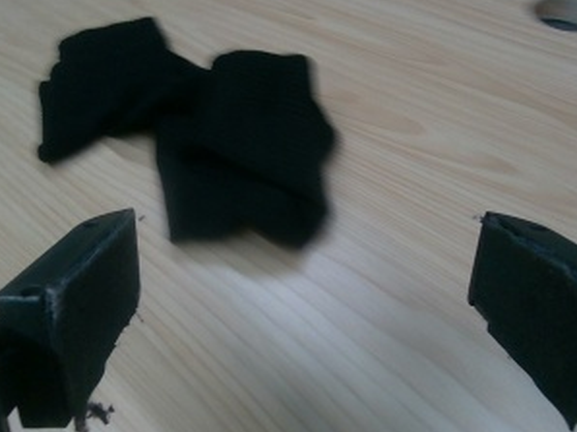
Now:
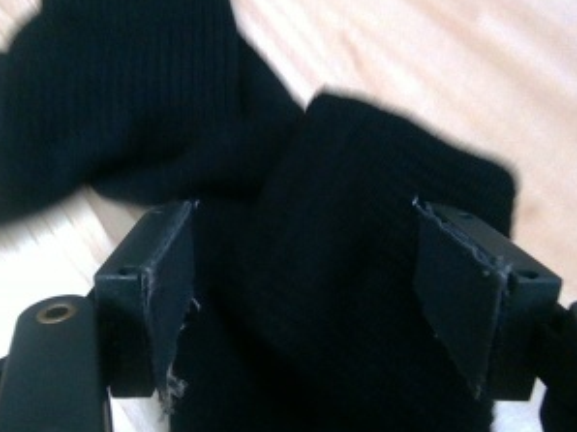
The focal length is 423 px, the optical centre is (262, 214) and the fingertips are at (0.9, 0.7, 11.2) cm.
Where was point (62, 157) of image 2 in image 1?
[87, 119]
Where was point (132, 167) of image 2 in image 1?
[124, 113]
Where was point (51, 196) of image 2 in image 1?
[84, 139]
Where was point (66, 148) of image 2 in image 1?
[88, 115]
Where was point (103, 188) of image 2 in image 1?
[112, 132]
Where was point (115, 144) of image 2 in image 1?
[112, 105]
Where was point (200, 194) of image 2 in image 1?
[160, 112]
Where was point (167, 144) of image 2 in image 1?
[138, 96]
